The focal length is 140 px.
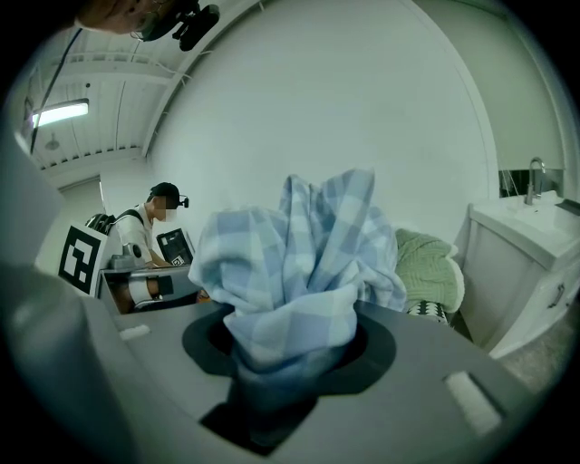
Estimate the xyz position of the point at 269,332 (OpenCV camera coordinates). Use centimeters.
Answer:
(-1.2, 5.6, 6.3)

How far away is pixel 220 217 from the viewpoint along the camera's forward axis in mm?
78

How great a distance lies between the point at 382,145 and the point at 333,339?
74.6 cm

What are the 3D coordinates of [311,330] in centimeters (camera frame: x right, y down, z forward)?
(1.0, 5.4, 6.2)

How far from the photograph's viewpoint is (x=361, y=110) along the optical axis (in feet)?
1.60

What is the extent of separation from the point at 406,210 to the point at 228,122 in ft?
4.17

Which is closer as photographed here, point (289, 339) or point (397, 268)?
point (289, 339)

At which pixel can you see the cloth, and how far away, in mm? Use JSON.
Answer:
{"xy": [290, 272], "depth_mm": 83}

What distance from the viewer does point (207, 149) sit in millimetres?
996

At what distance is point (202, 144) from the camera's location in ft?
3.29

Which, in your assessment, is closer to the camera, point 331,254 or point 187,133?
point 331,254

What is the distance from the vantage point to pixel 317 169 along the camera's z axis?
0.69 metres

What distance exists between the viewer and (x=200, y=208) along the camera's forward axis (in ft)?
4.21

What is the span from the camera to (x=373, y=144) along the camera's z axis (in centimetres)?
52.5

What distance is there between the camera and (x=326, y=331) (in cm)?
6.1

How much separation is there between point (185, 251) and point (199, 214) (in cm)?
86.7

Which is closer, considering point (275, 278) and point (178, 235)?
point (275, 278)
